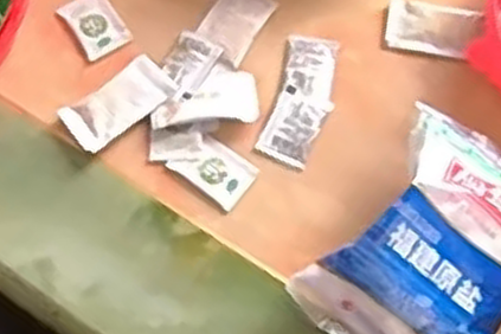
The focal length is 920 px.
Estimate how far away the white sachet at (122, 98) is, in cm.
61.9
